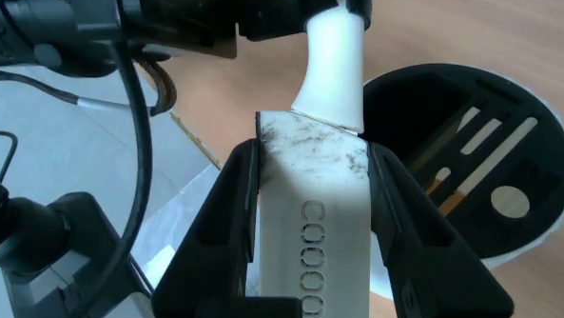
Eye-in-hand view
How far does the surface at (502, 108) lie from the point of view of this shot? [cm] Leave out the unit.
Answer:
19.9
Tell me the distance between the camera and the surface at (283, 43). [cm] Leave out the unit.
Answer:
60.1
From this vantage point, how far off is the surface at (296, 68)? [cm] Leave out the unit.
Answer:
55.8
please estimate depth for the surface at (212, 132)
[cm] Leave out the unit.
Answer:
52.2
